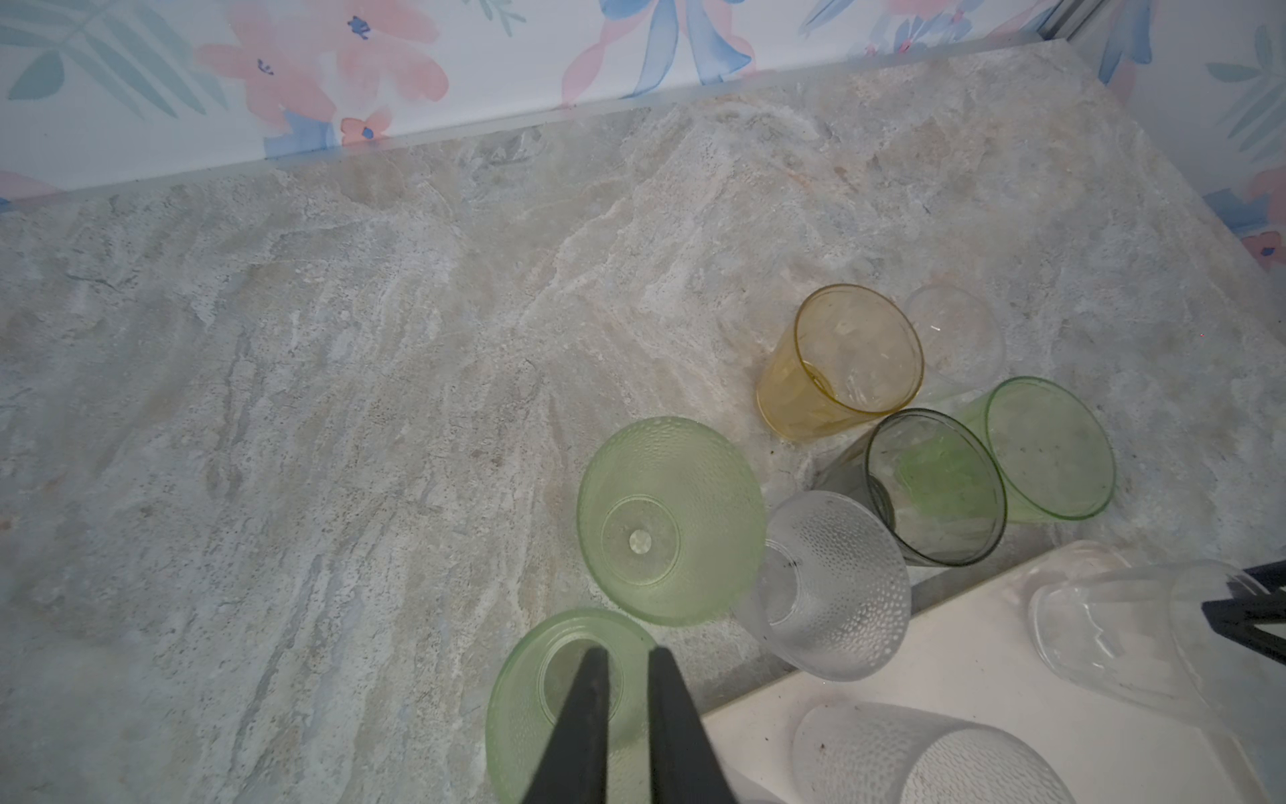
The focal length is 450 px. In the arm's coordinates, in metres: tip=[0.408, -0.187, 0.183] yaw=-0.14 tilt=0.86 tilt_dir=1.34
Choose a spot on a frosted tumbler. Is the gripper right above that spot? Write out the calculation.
Frosted tumbler: at (868, 752)
Where the gripper would land: (605, 643)
Offset right in the picture ≈ 0.107 m
Offset up in the picture ≈ -0.040 m
Picture right, in the arm's axes = (cos(yaw), sin(yaw)) = (cos(-0.14), sin(-0.14)) = (0.990, -0.140)
Picture up, in the arm's axes = (-sin(yaw), cos(yaw)) = (0.140, 0.990)
Move = offset right × picture right + offset up × picture up = 0.107 × (0.990, -0.140) + (-0.040) × (0.140, 0.990) = (0.100, -0.055) m
Goal = tip + move = (0.408, -0.187) + (0.100, -0.055) = (0.508, -0.242) m
Distance to move = √(0.100² + (-0.055)²) = 0.114 m
Lined up (within 0.02 m)? 0.114 ≥ 0.02, so no
